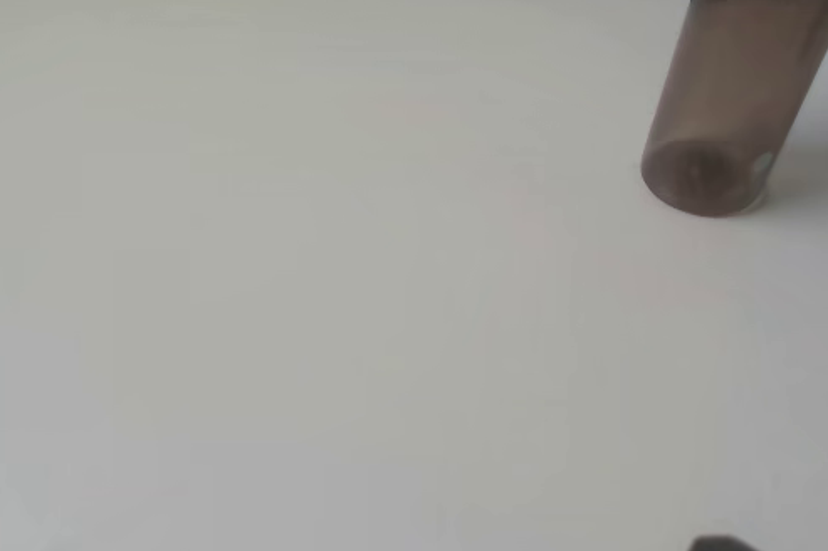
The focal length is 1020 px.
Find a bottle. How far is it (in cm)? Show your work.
Pixel: (758, 31)
Edges: (677, 43), (810, 84)
Span in pixels = √((810 − 677)² + (84 − 43)²) = 139 px
True span ≈ 6.2 cm
Distance from the camera = focal length × true span / span in pixels = 1020 × 6.2 / 139 = 45.5 cm
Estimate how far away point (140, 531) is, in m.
0.402
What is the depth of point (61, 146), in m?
0.562
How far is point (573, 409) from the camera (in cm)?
44.8
